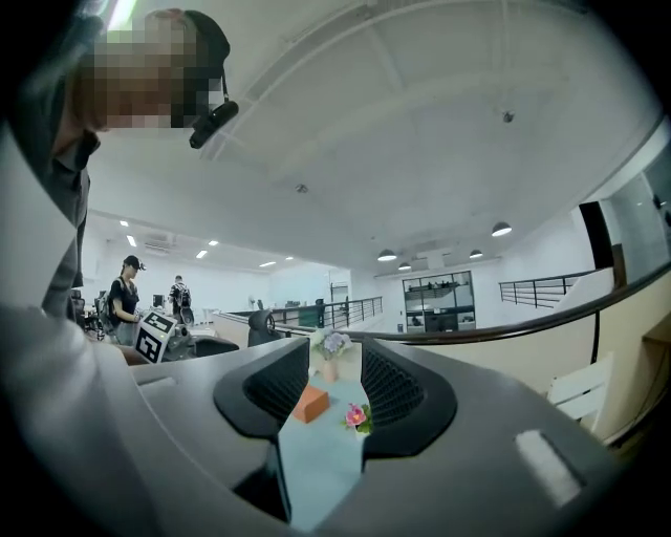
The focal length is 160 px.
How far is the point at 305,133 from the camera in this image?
2.071m

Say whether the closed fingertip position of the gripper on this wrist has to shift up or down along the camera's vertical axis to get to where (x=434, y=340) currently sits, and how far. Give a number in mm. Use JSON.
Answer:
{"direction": "down", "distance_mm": 300}

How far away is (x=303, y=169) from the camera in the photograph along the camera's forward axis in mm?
2761

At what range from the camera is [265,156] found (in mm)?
2356

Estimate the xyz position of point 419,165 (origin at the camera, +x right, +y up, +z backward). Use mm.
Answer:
(1679, 1983, -2705)

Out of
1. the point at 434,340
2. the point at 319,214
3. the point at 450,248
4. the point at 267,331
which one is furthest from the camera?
the point at 450,248

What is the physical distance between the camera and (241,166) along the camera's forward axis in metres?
2.333

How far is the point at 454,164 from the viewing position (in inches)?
99.90

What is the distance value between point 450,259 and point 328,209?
17.960 ft

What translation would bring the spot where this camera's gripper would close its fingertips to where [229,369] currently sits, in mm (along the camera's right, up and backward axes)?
(-38, 8, 56)

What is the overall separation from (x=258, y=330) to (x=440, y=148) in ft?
12.674

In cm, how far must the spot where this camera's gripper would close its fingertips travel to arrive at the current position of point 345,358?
85.6

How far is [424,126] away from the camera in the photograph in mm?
1907

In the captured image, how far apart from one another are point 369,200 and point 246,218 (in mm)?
2826

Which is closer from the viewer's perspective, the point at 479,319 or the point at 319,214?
the point at 319,214

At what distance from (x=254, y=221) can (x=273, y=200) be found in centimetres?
58.3

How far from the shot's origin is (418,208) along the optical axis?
4.024m

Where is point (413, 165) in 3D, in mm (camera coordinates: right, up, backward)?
(1541, 1970, -2720)

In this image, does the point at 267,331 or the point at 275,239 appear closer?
the point at 267,331

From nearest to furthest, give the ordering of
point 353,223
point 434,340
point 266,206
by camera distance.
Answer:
point 434,340 → point 266,206 → point 353,223

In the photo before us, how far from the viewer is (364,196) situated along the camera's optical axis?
362.1 centimetres

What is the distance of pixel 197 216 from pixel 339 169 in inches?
105.20

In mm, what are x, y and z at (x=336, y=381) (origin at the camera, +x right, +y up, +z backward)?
(-7, -678, -779)

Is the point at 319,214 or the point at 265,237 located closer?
the point at 265,237

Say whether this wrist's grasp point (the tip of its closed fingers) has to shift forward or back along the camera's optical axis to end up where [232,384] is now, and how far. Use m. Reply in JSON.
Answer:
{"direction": "back", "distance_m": 0.062}

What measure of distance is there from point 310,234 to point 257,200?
152.4 cm

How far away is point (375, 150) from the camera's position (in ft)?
8.048
